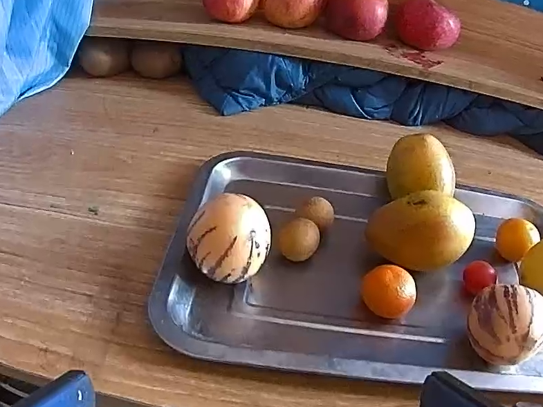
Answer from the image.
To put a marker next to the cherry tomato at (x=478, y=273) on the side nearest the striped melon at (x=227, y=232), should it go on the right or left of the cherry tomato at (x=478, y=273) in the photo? left
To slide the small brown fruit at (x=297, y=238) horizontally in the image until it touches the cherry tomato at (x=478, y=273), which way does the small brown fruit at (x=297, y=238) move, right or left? right
